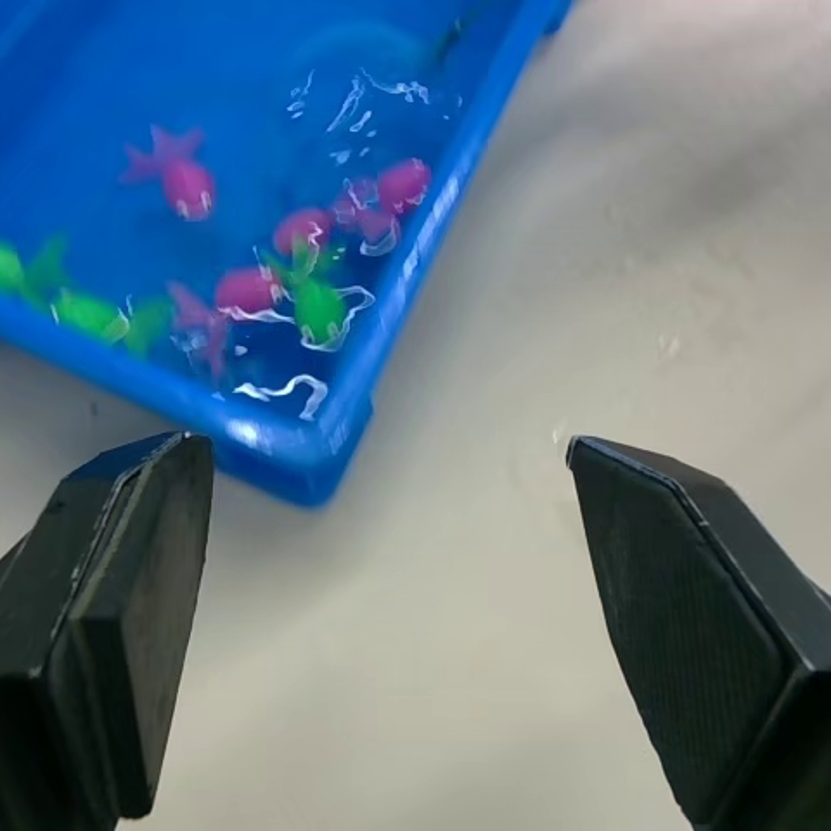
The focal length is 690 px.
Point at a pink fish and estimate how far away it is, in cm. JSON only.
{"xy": [187, 182], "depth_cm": 23.2}
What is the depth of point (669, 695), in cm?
7.1
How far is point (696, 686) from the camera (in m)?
0.066
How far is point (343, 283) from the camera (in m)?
0.227
